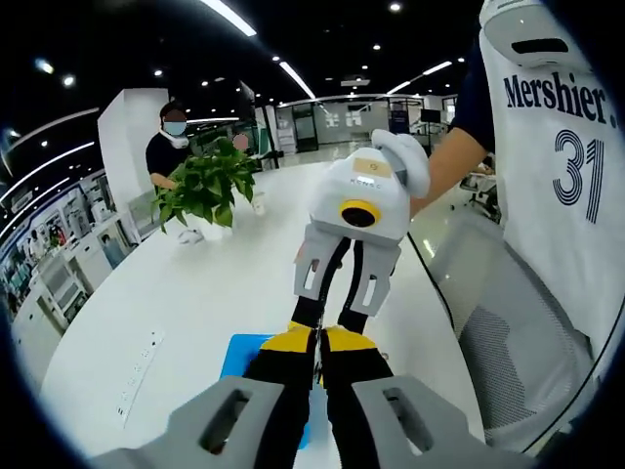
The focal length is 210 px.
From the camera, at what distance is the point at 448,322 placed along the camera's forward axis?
0.936 ft

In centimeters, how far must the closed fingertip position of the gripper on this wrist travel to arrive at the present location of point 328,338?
1.7

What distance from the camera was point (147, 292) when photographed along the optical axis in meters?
0.454

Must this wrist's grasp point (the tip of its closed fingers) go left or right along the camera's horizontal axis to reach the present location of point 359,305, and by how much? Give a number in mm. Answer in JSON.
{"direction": "right", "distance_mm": 31}

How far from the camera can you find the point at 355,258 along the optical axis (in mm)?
179

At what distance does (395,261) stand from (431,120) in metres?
5.305

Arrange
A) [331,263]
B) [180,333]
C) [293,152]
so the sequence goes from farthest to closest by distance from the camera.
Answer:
[293,152], [180,333], [331,263]

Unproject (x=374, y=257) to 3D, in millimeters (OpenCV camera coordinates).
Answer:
(49, 18, 167)

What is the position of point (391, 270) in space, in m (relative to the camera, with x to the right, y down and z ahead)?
(0.062, 0.029, 0.162)

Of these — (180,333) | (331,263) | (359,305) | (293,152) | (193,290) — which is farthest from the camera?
(293,152)

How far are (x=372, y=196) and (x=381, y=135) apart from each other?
2.34 inches

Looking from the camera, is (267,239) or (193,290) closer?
(193,290)

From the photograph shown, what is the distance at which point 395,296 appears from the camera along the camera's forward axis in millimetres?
369

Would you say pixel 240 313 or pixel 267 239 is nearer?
pixel 240 313

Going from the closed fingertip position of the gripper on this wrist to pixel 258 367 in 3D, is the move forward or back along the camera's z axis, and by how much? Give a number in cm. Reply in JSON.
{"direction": "back", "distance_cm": 4.9}

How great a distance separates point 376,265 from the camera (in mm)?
164

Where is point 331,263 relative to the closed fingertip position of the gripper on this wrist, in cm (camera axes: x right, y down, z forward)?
(1.0, -3.5, 5.9)

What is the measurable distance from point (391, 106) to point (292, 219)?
6.277 meters

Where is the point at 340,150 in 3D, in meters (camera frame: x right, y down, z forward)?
(0.698, -2.439, 5.572)

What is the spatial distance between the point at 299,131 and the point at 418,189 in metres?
6.522

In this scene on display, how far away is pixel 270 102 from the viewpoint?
5.386 metres

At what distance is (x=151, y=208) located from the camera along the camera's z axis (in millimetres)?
518

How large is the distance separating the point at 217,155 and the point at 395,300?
0.657 metres

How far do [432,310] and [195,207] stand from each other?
64.3 cm

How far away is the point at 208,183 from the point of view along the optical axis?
1.692 ft

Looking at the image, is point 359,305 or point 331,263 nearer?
point 359,305

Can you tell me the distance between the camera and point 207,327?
34.9 cm
